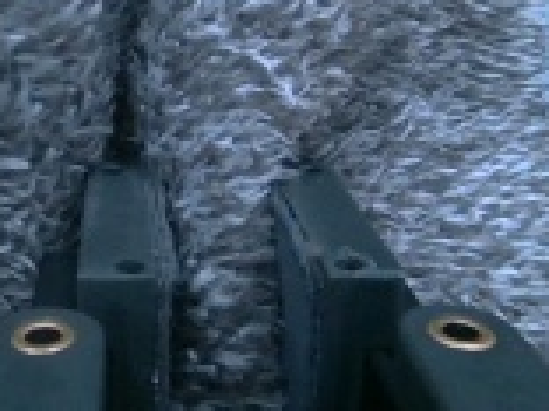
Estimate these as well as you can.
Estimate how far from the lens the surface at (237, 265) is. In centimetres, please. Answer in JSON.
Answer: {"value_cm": 9.0}
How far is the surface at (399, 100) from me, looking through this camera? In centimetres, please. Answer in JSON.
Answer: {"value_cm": 11.4}
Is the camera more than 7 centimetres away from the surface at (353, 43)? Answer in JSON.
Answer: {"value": true}
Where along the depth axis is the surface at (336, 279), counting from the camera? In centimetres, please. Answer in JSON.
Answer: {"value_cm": 7.6}
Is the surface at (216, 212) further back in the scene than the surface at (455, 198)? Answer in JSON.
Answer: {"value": false}
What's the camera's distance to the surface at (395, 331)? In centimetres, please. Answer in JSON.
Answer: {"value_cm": 7.4}
